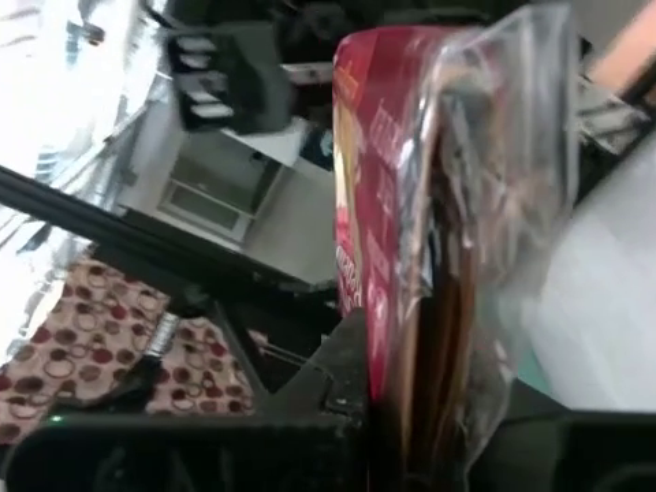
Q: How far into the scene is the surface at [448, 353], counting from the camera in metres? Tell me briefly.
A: 0.07 m, roughly.
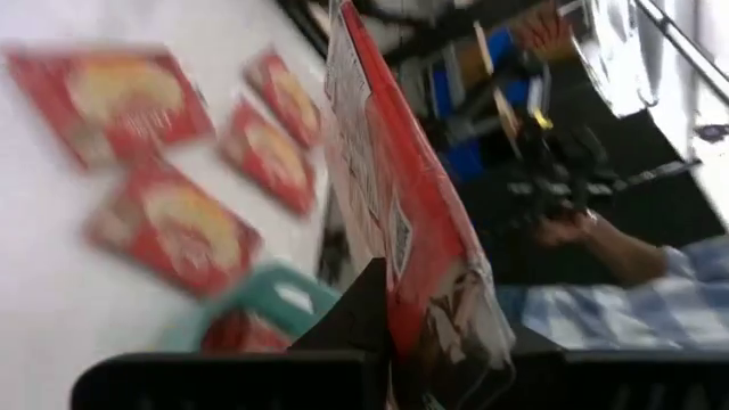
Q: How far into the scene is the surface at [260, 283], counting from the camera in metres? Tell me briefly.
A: 0.33 m, roughly.
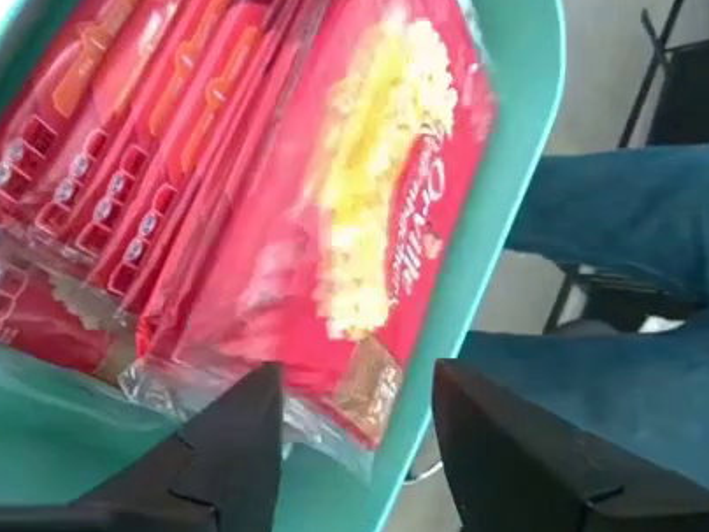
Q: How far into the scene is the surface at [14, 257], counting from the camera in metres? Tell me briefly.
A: 0.21 m, roughly.
